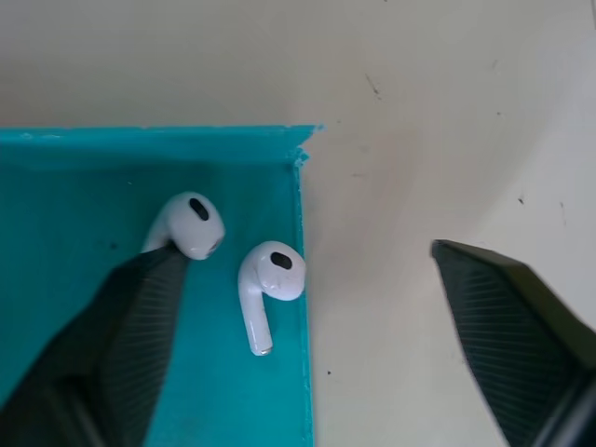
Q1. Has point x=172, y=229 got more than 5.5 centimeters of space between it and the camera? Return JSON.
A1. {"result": true}

